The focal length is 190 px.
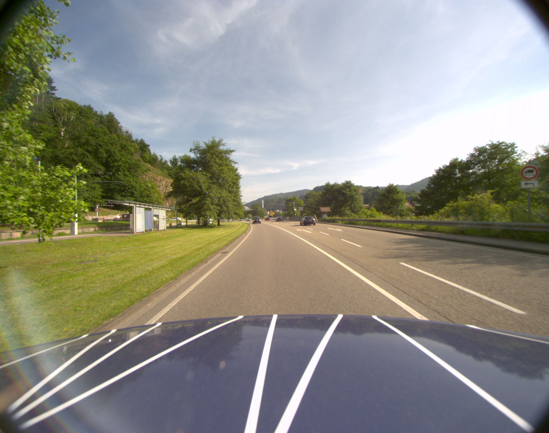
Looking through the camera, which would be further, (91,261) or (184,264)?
(91,261)

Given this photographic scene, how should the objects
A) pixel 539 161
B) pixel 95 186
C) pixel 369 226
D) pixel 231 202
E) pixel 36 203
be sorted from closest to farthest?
pixel 36 203 → pixel 539 161 → pixel 369 226 → pixel 231 202 → pixel 95 186

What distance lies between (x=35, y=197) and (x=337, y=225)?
24.9 m

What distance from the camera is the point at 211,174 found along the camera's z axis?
28.4 metres

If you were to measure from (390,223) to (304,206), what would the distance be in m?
52.5

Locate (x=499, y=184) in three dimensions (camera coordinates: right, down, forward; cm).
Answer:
(2975, -450, 2557)

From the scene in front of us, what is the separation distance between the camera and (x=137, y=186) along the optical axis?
6746 centimetres

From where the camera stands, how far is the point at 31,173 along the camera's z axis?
645 centimetres

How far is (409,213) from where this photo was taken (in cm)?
3700

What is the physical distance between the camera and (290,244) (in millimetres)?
11356

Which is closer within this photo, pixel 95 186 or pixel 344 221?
pixel 344 221

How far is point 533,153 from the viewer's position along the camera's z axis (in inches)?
382

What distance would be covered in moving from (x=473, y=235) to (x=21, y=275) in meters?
18.8

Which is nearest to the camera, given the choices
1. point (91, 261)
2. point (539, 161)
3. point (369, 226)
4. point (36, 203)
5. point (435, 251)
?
point (36, 203)

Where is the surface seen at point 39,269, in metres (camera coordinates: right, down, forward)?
(-8.95, 1.92, 7.30)

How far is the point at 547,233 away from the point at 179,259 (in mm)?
13729

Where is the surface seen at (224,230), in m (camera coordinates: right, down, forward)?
(-6.80, 1.59, 25.80)

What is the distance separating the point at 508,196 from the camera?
2364 cm

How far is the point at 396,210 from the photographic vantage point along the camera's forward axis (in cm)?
3873

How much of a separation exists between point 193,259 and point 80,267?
4.55 meters

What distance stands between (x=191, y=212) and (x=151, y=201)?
63.7 meters

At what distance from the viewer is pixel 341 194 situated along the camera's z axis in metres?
51.5

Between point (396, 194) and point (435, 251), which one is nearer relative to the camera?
point (435, 251)
